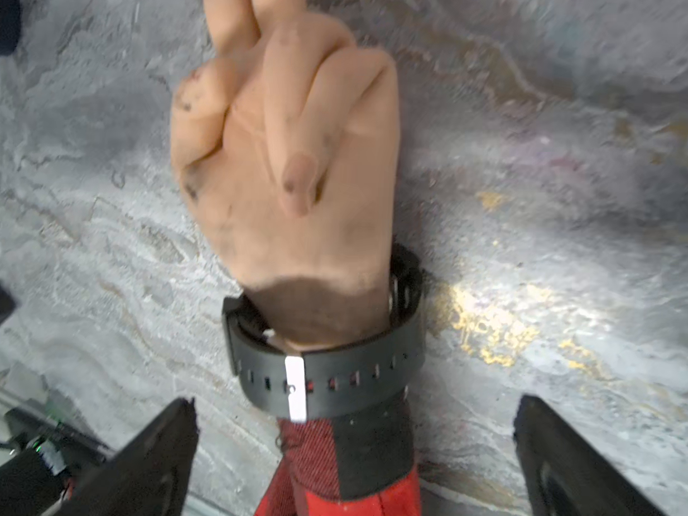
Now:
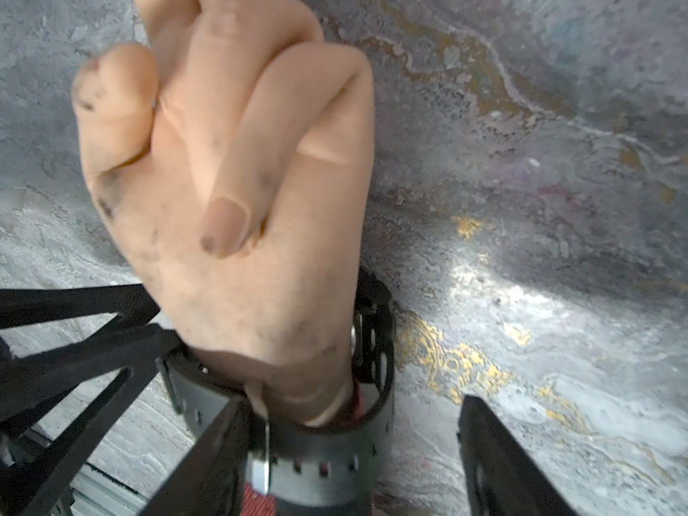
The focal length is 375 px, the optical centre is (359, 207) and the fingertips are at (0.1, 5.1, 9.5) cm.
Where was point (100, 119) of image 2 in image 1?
[192, 118]
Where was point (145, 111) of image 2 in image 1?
[222, 113]
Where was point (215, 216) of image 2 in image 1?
[293, 166]
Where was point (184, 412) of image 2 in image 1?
[249, 382]
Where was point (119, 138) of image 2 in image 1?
[202, 135]
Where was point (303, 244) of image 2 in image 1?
[350, 203]
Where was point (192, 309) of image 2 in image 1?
[260, 267]
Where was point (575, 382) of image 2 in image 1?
[593, 332]
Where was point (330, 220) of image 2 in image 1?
[370, 183]
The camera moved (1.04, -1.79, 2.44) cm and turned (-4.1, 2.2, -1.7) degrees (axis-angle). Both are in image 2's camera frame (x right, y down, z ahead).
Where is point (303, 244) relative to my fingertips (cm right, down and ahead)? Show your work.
Match in image 1: (350, 203)
Lens distortion: small
Corrected for the turn = (350, 203) rotated by (4.1, -2.2, 1.7) degrees = (336, 176)
Parallax in y = 176 - 244 = -68 px
Pixels from centre = 176 - 207 = -31 px
Depth = (focal length · move down - pixels from centre · move ahead) / parallax = (375 · (-1.79) - (-31) · 2.44) / (-68) = (-671.25 - (-75.64)) / (-68) = -595.61 / (-68) = 8.8 cm
Right of the camera = (x - centre x) · depth / focal length = (303 - 359) · 8.8 / 375 = -1.3 cm
Down from the camera = (y - centre y) · depth / focal length = (244 - 207) · 8.8 / 375 = 0.9 cm
Offset = (right, down, depth) - fingertips = (-1.3, 0.9, 8.8) - (0.1, 5.1, 9.5) = (-1.4, -4.2, -0.7) cm
Between the fingers? no
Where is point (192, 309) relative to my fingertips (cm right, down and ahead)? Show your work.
Match in image 1: (260, 267)
Lens distortion: small
Corrected for the turn = (260, 267) rotated by (4.1, -2.2, 1.7) degrees = (244, 237)
Parallax in y = 237 - 309 = -72 px
Pixels from centre = 237 - 207 = 30 px
Depth = (focal length · move down - pixels from centre · move ahead) / parallax = (375 · (-1.79) - 30 · 2.44) / (-72) = (-671.25 - 73.2) / (-72) = -744.45 / (-72) = 10.3 cm
Right of the camera ≈ -4.6 cm
Down from the camera ≈ 2.6 cm
Offset = (right, down, depth) - fingertips = (-4.6, 2.6, 10.3) - (0.1, 5.1, 9.5) = (-4.7, -2.5, 0.8) cm
Between the fingers? no
